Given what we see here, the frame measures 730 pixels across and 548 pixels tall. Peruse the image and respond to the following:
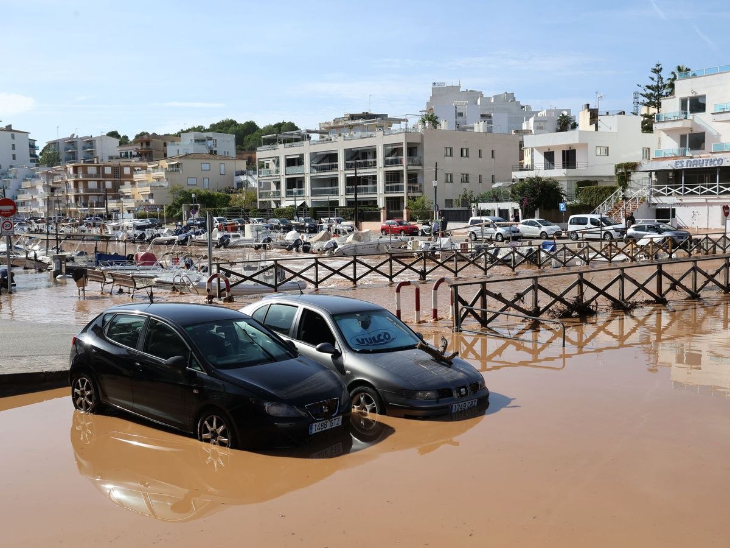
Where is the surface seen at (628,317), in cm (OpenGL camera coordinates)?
(645, -106, -1750)

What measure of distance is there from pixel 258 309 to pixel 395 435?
9.84 ft

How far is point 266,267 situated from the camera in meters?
25.0

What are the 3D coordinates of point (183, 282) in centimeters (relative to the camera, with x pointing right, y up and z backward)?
(-678, -33, -2673)

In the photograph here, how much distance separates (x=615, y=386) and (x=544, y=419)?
2299 mm

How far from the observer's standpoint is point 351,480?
6.92 m

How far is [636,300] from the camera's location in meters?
20.3

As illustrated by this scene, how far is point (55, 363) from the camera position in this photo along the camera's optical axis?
37.5 feet

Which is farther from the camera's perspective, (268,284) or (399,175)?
(399,175)

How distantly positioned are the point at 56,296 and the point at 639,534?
83.9 feet

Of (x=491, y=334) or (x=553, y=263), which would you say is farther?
(x=553, y=263)

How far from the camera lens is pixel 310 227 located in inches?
2499

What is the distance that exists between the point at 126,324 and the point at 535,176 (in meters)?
60.0

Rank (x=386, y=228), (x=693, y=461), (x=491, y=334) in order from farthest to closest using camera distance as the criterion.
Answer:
(x=386, y=228)
(x=491, y=334)
(x=693, y=461)

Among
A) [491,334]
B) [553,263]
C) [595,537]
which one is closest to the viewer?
[595,537]

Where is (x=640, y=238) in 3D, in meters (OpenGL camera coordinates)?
(16.24, 2.06, -42.22)

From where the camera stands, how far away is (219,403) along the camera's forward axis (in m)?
7.61

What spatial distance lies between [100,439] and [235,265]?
34.7 m

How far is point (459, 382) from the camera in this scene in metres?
9.15

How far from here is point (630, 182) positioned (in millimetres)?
60844

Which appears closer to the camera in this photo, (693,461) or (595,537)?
(595,537)

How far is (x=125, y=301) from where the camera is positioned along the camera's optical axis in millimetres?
24297

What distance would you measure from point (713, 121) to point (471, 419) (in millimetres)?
55901
